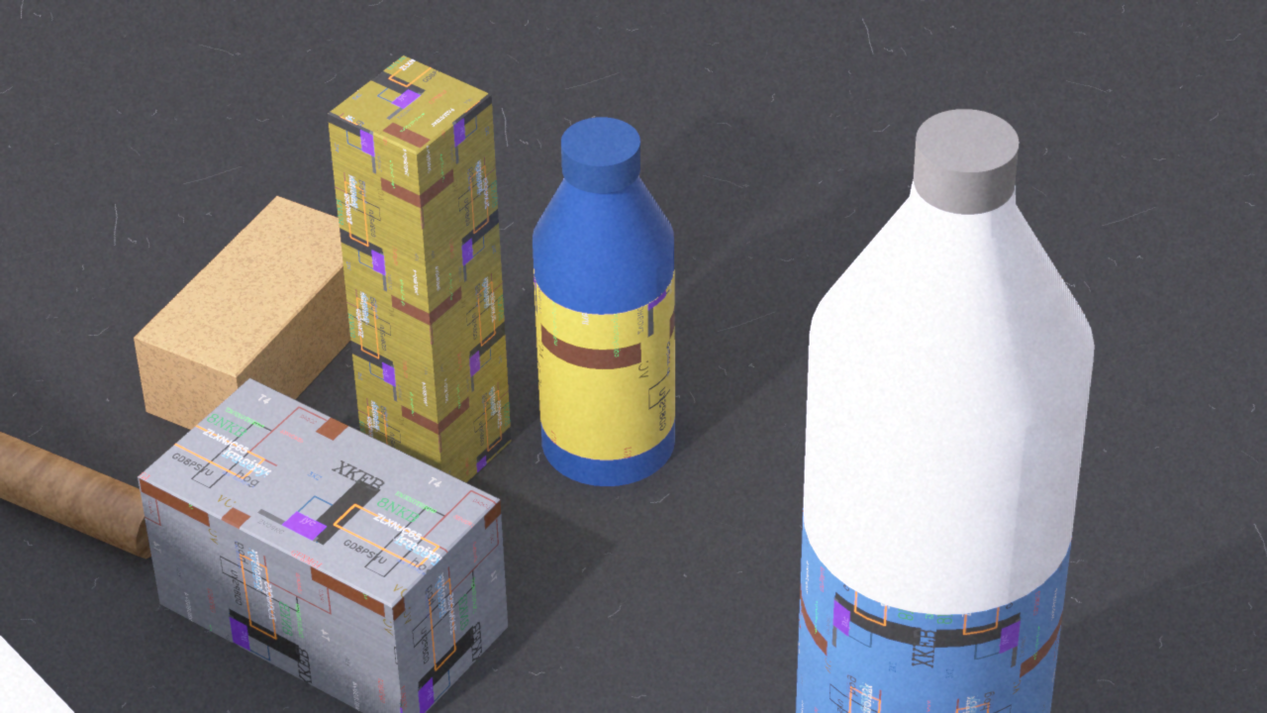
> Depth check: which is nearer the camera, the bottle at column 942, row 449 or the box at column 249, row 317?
bottle
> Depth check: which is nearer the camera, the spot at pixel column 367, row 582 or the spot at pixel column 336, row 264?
spot at pixel column 367, row 582
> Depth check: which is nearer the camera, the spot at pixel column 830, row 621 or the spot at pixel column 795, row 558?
spot at pixel column 830, row 621
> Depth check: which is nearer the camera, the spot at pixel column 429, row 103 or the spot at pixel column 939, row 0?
spot at pixel column 429, row 103
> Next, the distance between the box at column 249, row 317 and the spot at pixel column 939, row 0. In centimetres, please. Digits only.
41.7
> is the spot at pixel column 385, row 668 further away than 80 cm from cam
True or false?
true
